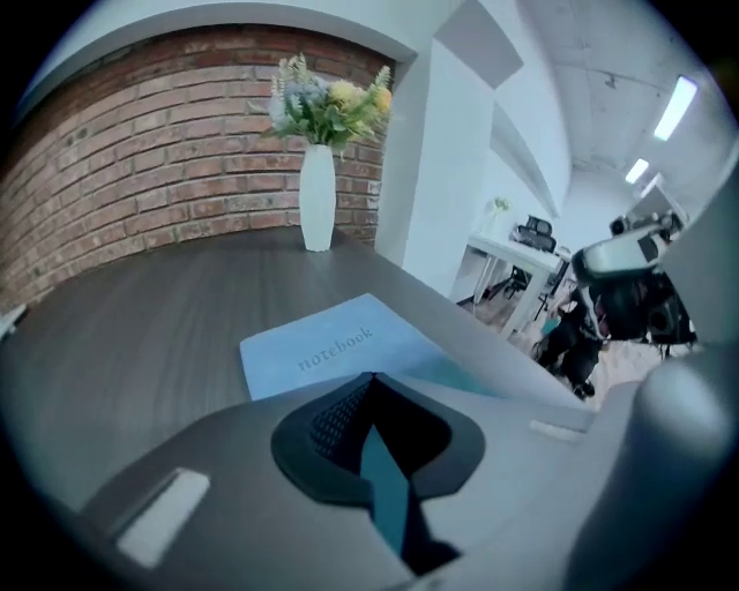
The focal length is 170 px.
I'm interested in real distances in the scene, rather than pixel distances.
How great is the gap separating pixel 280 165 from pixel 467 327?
623 mm

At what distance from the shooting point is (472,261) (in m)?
1.089

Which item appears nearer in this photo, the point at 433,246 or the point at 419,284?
the point at 419,284

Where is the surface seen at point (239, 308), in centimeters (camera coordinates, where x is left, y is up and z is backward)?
(16.1, -2.0, -18.3)

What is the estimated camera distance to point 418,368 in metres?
0.137

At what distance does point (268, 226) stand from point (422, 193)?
0.513 metres

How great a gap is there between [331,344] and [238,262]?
0.891 ft

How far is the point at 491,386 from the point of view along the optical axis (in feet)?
0.436

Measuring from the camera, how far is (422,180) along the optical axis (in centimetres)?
49.1

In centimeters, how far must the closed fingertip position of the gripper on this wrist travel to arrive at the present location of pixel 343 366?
3.9

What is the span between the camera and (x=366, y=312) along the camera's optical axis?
19.6 cm

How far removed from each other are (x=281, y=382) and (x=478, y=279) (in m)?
1.764

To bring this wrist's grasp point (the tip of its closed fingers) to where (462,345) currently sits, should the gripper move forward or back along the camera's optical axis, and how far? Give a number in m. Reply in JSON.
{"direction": "forward", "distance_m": 0.067}

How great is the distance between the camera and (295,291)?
22.8cm

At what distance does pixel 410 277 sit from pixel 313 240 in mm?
213

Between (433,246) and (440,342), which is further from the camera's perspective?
(433,246)

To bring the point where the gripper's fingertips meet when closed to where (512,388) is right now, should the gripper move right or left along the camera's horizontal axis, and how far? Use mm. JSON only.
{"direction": "right", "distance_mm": 129}

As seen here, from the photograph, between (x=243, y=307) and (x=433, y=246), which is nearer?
(x=243, y=307)

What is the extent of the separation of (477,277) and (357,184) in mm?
1361

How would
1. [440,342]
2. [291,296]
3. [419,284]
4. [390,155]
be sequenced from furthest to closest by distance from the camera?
[390,155]
[419,284]
[291,296]
[440,342]

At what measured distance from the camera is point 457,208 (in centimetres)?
63.0

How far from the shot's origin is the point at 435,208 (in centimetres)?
57.6

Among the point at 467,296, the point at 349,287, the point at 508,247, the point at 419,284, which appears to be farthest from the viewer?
the point at 467,296

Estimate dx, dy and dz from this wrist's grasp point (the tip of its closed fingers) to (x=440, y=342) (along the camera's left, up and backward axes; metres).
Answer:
(-0.067, -0.001, -0.069)

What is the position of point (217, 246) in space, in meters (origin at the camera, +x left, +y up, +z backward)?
(0.381, 0.115, -0.342)

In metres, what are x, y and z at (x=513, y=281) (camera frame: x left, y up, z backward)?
(-1.837, 0.151, -1.888)

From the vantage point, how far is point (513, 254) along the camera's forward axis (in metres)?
0.749
